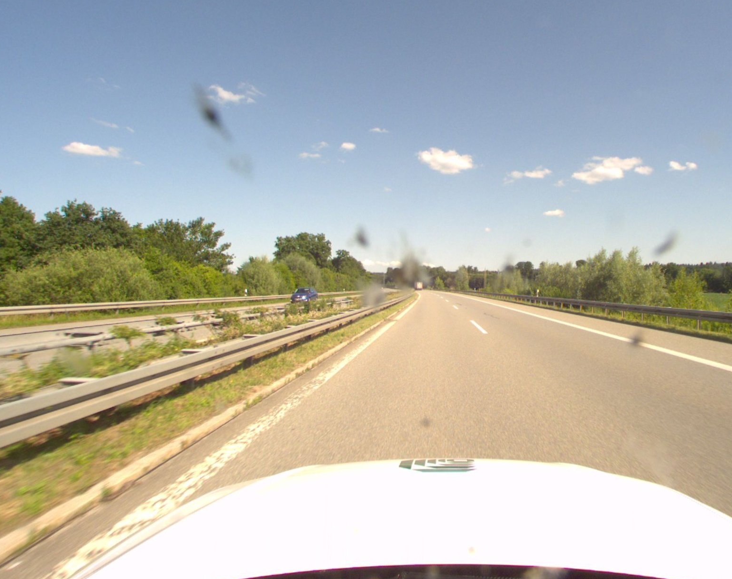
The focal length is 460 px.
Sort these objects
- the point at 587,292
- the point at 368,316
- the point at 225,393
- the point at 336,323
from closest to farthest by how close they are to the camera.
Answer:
the point at 225,393
the point at 336,323
the point at 368,316
the point at 587,292

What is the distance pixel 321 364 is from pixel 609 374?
18.0ft

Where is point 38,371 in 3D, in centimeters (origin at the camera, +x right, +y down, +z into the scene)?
(-307, 77, 492)

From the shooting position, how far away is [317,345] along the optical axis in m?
11.6

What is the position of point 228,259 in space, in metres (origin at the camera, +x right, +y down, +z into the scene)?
(-19.21, -4.36, 70.06)

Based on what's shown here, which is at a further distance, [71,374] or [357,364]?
[357,364]

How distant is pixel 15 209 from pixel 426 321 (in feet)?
176

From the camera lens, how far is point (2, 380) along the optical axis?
4.52 meters

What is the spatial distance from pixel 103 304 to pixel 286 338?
18572 mm

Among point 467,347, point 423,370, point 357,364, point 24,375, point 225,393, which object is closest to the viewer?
point 24,375

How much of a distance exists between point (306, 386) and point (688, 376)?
20.3ft

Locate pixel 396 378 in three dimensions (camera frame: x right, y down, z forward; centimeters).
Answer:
(56, 147, 779)

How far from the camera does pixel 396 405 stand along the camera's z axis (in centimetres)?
601

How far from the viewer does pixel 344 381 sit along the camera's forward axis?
7.75 m

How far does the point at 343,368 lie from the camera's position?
30.0 feet

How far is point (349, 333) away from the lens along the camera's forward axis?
14723 mm

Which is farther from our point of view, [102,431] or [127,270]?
[127,270]

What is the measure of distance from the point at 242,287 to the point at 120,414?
150 feet

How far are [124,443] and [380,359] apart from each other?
5947mm

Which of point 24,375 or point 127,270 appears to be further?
point 127,270

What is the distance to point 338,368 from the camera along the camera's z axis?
907 centimetres

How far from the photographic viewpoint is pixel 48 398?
4.53m

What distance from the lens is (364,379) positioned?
25.7 ft
